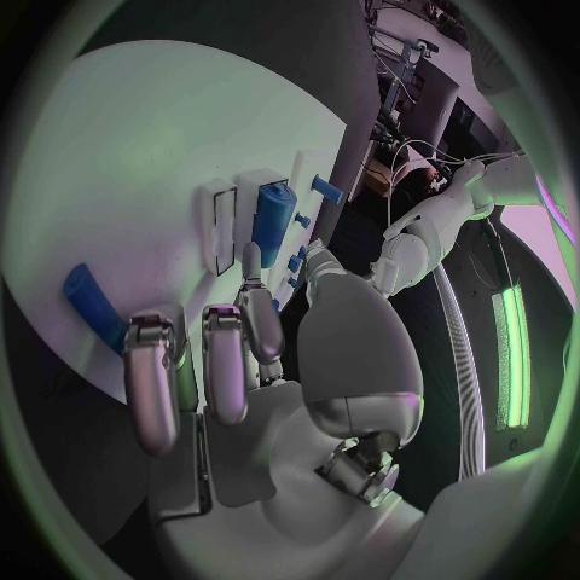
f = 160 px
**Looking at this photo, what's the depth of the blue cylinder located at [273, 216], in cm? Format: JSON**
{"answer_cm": 11.5}

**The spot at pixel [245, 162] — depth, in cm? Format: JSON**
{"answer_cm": 10.2}

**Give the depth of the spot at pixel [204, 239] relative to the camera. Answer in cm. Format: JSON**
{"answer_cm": 10.4}

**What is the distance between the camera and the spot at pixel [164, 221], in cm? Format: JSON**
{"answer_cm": 7.3}

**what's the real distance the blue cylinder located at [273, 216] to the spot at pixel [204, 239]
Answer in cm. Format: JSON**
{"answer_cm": 5.1}

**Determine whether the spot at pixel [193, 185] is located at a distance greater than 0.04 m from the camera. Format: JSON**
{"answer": true}

